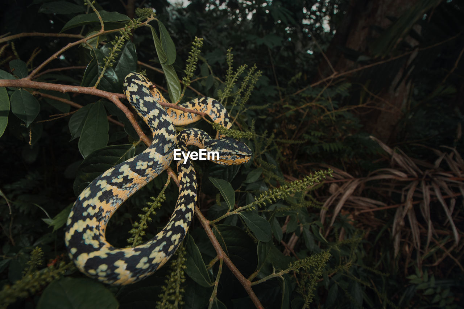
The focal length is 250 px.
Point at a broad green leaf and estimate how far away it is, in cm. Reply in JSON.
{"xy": [94, 19], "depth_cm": 25.2}
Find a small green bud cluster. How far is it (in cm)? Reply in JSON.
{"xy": [290, 188], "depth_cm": 20.8}
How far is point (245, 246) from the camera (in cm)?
25.0
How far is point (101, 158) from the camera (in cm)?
24.3
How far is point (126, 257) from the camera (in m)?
0.223
